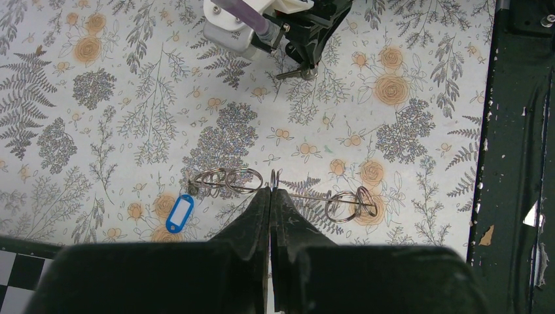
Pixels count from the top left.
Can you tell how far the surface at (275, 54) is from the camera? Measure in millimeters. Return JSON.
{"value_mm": 362}
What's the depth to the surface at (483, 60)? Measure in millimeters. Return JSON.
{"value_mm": 338}
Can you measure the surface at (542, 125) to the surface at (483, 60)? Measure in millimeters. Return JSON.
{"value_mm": 99}
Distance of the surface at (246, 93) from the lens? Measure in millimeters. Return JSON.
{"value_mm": 357}
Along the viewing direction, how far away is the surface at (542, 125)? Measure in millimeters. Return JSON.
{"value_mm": 317}
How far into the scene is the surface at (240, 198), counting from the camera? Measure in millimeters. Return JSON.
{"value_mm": 335}
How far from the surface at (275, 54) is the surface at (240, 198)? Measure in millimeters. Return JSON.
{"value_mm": 188}
